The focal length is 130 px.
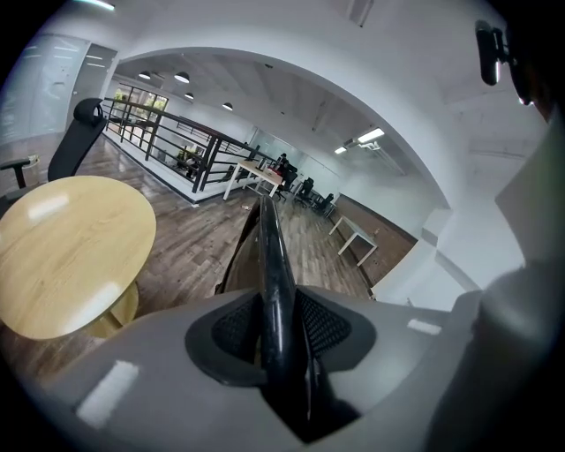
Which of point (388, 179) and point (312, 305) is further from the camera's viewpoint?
point (388, 179)

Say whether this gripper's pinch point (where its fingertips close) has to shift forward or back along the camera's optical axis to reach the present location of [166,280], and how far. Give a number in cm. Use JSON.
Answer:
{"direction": "forward", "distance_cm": 65.3}

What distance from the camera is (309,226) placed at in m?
3.631

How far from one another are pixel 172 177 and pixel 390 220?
4.671 metres

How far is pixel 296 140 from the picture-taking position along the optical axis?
5.439m

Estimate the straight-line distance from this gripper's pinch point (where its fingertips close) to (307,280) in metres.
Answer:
1.759

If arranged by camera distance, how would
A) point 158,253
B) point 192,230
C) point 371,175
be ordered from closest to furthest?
point 158,253 → point 192,230 → point 371,175

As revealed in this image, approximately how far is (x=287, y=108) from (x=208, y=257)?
6.524 meters

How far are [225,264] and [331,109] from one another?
204.19 inches

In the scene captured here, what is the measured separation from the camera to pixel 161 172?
164.9 cm

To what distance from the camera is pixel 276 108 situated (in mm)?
4871

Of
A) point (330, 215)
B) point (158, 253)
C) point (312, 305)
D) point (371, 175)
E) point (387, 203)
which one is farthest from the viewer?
point (330, 215)

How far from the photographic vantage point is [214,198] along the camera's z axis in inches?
84.07

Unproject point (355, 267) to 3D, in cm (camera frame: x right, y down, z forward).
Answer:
(189.3, 112.4, 291.7)

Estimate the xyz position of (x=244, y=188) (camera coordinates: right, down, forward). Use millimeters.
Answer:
(-888, -879, 3316)

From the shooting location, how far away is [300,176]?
5866 mm

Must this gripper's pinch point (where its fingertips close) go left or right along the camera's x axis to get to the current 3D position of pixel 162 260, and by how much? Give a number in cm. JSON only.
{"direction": "left", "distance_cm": 94.4}

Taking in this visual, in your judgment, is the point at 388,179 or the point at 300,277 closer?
the point at 300,277

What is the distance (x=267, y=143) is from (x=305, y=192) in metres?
3.010

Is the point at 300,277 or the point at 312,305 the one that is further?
the point at 300,277

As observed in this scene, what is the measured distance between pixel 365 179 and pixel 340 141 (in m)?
2.110

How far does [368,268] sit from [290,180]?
10.705 feet

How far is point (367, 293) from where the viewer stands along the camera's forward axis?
217.2cm

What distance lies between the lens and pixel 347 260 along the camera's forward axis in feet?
9.918

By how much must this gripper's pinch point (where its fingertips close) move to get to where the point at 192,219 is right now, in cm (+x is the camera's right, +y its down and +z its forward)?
(-104.8, -9.0, 132.8)

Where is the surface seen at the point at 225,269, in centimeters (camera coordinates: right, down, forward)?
(-49.7, 44.5, 116.2)

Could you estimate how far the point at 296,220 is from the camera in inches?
136.09
